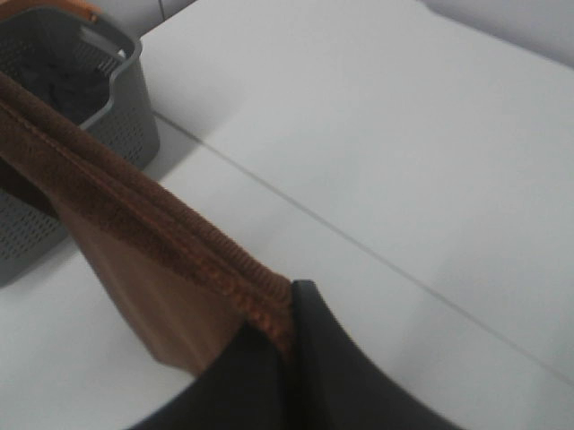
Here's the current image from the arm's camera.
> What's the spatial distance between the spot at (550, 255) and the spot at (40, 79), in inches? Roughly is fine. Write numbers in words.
Thirty-two inches.
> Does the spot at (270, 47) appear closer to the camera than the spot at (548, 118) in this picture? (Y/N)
N.
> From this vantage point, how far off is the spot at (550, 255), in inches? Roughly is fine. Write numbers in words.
Twenty-five inches.
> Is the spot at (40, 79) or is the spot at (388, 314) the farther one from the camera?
The spot at (40, 79).
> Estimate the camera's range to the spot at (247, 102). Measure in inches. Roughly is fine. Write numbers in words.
Thirty-three inches.
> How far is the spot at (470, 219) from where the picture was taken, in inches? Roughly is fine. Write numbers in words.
Twenty-seven inches.
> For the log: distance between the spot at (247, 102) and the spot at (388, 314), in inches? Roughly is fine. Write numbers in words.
Eighteen inches.
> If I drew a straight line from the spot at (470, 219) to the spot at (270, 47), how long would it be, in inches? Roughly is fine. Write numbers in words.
Twenty inches.
